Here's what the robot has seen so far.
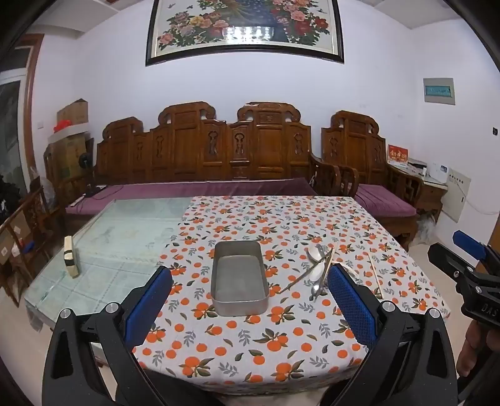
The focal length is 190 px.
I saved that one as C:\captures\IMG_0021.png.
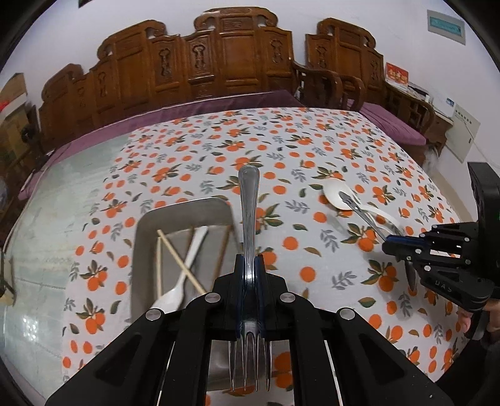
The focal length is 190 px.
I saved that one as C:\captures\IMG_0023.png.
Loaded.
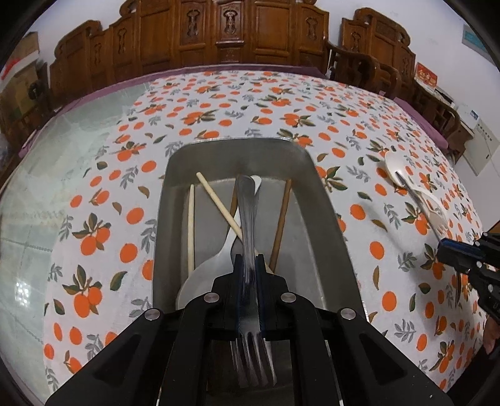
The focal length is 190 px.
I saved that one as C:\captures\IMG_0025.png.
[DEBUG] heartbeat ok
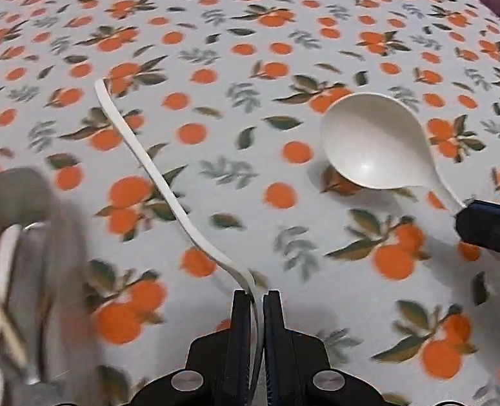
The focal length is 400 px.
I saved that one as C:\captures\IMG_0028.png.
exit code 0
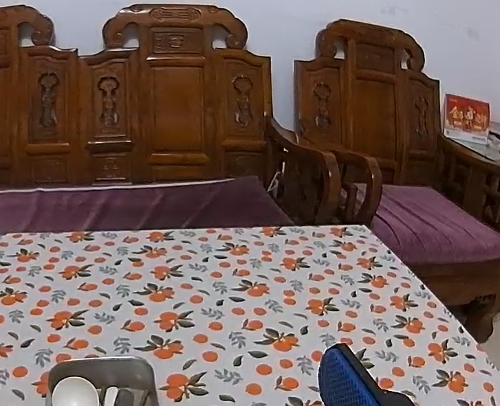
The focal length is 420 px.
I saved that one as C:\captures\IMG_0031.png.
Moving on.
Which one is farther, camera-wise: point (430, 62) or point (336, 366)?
point (430, 62)
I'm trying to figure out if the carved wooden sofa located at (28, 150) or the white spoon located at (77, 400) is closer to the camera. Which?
white spoon
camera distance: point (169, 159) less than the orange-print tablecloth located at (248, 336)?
No
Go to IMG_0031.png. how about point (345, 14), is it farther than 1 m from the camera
Yes
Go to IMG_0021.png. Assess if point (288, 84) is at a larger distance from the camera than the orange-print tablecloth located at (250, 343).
Yes
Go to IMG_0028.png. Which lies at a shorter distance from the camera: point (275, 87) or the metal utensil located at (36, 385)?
metal utensil located at (36, 385)
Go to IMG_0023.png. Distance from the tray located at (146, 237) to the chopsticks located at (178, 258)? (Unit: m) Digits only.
0.05
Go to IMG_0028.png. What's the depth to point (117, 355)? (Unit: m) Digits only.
0.20
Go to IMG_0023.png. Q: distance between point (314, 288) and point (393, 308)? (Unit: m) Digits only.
0.12
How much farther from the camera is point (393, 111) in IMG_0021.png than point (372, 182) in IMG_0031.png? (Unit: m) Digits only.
0.25
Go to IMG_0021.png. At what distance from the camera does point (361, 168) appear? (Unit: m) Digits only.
1.52
